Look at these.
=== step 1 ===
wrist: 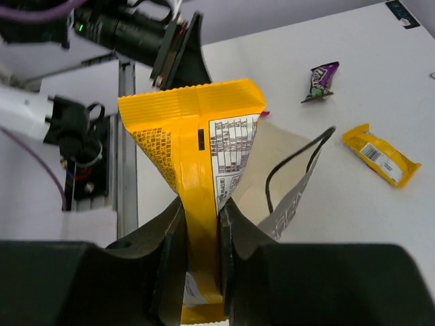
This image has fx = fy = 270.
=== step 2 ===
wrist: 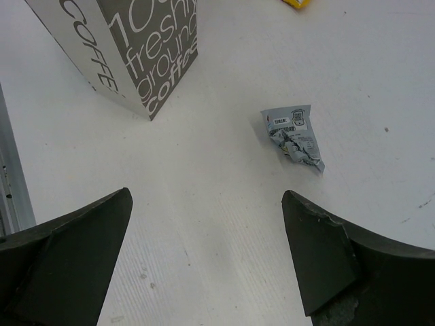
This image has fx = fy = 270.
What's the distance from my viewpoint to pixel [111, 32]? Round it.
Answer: 21 cm
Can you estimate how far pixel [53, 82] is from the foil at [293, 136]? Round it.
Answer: 35 cm
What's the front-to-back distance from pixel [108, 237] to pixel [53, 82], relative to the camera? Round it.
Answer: 25 cm
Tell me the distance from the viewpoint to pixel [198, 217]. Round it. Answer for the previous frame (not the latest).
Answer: 11 cm
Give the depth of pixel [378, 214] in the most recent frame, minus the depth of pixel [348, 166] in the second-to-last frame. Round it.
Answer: -14 cm
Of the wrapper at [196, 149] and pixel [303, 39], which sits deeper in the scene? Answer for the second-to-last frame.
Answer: Pixel [303, 39]
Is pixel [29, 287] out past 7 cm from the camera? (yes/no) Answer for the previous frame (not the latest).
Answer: No
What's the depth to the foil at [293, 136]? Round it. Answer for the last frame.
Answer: 37 cm
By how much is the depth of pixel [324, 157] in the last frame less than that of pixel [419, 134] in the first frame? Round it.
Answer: 13 cm
